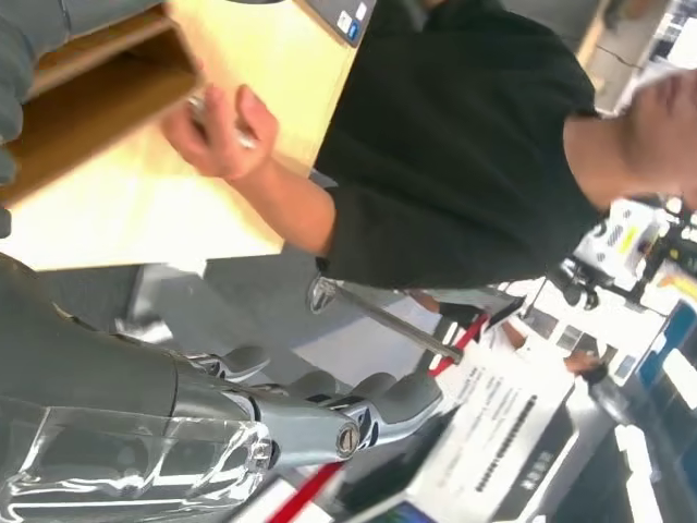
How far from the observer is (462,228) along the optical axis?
648mm

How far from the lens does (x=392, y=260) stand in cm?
65.0

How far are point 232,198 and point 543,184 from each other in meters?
0.407

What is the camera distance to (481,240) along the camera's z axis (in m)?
0.652

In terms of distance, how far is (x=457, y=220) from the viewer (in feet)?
2.132

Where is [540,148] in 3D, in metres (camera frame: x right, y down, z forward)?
(0.255, -0.150, 0.636)

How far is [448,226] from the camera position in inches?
25.40

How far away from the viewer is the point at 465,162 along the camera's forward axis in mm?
645

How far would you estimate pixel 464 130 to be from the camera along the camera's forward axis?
0.650m

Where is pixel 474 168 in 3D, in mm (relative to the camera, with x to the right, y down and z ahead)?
(168, -125, 641)

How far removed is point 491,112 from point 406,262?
231 millimetres

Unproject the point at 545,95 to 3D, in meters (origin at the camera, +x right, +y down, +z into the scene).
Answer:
(0.265, -0.224, 0.647)

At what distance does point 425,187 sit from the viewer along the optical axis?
66.4 centimetres

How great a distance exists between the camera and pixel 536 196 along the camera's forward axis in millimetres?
639
